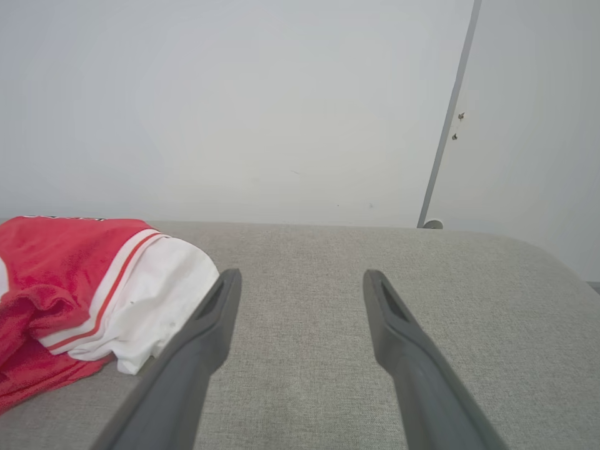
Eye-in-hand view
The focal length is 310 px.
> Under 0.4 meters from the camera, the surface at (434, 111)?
no
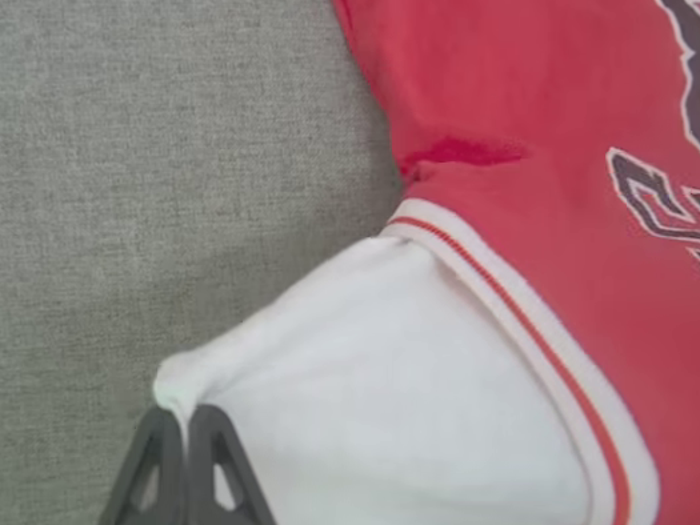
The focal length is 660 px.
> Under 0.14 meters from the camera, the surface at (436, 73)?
no
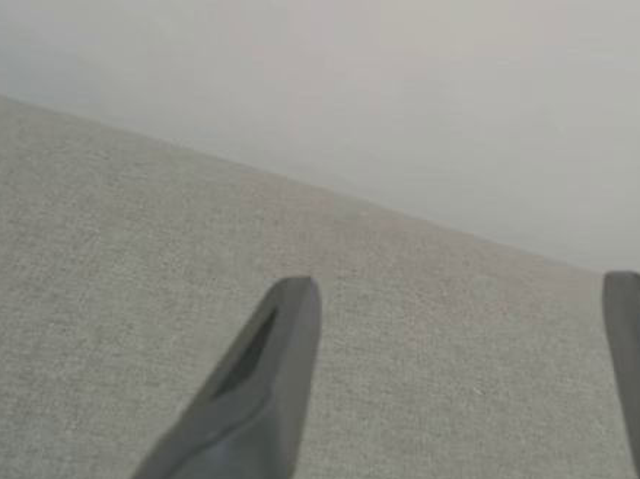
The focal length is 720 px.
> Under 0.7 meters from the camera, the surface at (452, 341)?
yes
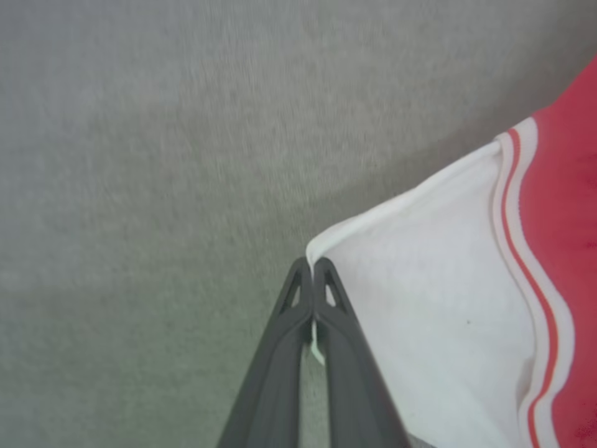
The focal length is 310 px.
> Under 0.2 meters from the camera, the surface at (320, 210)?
yes
